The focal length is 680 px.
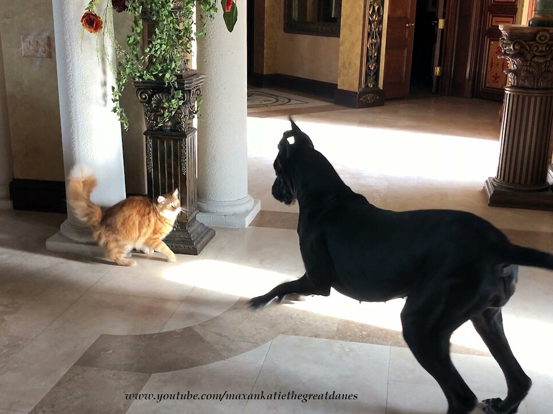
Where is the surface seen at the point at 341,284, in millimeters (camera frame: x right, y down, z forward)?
(245, 295, 2592)

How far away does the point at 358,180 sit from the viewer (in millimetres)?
5908

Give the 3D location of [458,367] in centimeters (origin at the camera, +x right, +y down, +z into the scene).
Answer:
(80, 71, 303)

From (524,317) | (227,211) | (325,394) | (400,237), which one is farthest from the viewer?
(227,211)

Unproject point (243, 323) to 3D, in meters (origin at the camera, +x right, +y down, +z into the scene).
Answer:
(-0.16, 0.58, 3.40)

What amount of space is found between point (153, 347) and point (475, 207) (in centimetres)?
307

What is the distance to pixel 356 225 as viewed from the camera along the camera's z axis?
2.51 metres

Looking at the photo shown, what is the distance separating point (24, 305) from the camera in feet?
11.7

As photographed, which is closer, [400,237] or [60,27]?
[400,237]

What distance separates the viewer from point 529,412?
8.83ft

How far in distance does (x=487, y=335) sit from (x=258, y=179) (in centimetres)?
361

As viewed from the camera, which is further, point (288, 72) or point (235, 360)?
point (288, 72)

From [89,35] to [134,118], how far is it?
0.92 m

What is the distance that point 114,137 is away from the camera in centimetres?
414

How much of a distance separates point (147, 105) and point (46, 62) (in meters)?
1.13

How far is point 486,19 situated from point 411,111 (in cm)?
201

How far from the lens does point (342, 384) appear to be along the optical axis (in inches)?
113

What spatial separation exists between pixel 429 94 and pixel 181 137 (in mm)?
7370

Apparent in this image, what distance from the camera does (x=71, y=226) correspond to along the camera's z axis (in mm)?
4294

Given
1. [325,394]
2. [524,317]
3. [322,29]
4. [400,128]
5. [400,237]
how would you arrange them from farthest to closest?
1. [322,29]
2. [400,128]
3. [524,317]
4. [325,394]
5. [400,237]

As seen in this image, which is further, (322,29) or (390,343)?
(322,29)

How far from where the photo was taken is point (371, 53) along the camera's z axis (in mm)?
9363

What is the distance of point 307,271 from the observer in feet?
8.82
